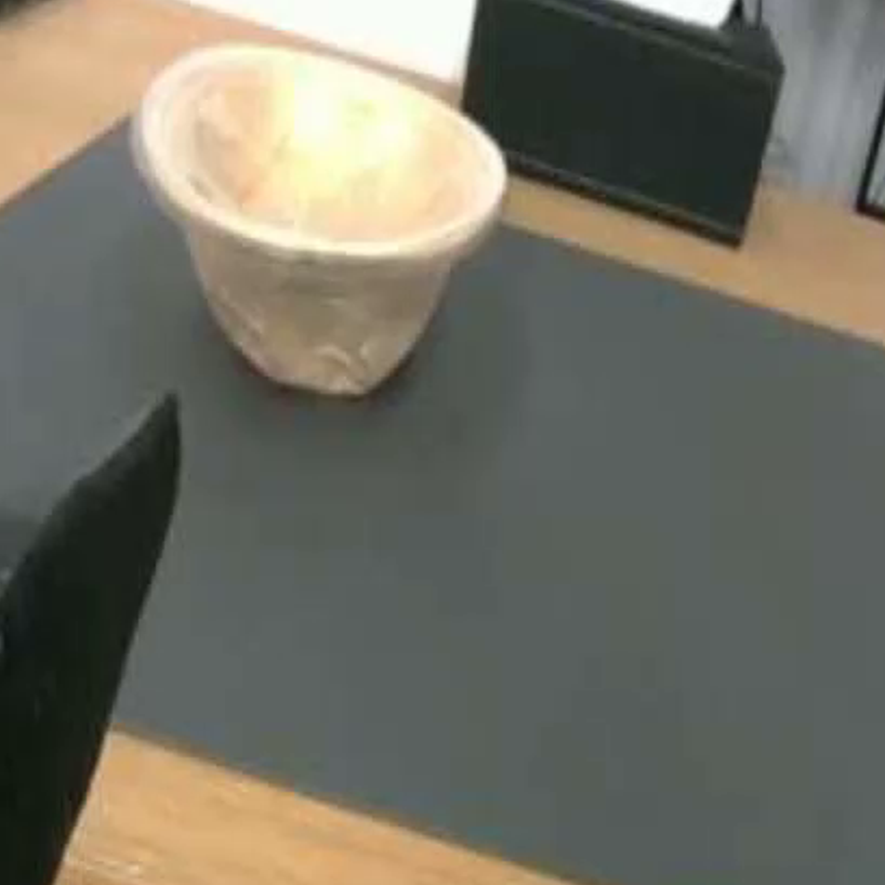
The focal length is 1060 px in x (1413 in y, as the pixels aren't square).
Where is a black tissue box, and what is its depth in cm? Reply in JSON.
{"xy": [635, 109], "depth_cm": 66.6}
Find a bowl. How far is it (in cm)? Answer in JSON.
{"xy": [325, 189], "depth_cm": 49.5}
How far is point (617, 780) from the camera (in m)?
0.32
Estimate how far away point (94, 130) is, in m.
0.58
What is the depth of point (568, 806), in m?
0.30
